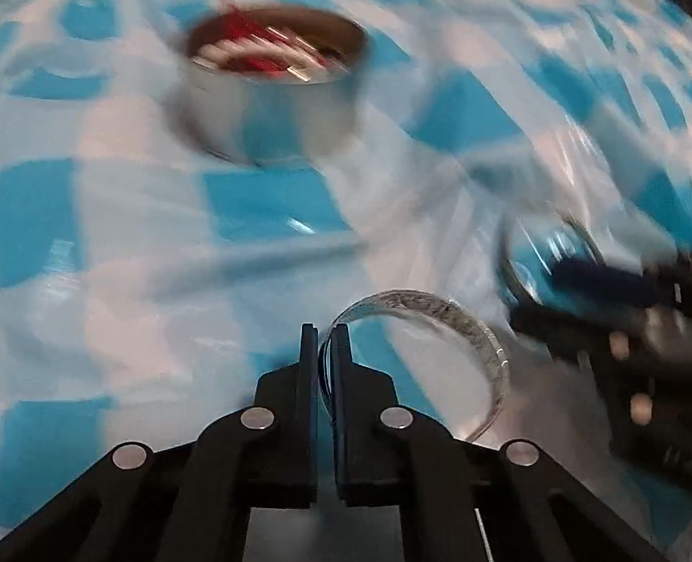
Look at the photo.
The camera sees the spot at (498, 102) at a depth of 19.4 centimeters.
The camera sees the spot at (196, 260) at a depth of 14.4 centimeters.
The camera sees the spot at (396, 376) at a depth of 14.5 centimeters.
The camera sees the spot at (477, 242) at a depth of 17.3 centimeters.
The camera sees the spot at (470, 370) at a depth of 14.8 centimeters.
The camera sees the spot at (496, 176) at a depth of 17.6 centimeters.
